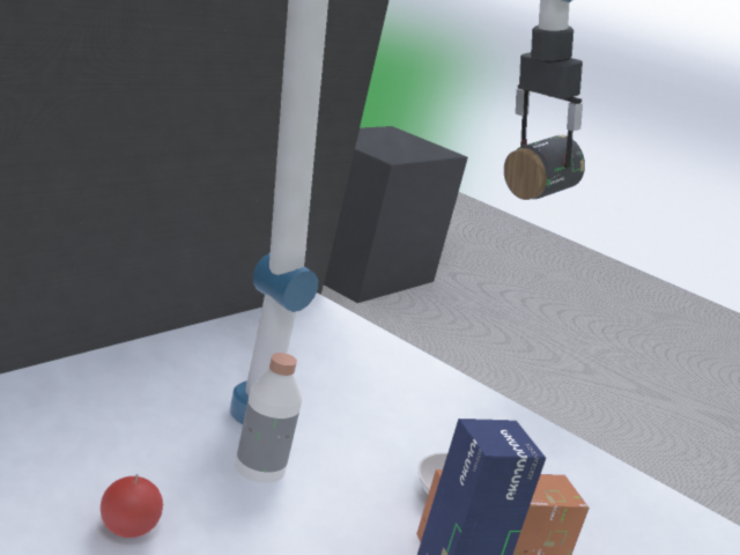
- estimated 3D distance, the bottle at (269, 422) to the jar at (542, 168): 61cm
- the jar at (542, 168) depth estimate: 144cm
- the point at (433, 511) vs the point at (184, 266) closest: the point at (433, 511)
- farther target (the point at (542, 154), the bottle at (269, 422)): the point at (542, 154)
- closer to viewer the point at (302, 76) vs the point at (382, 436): the point at (302, 76)
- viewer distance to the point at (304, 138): 108cm
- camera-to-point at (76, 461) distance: 108cm
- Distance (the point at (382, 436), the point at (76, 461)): 40cm
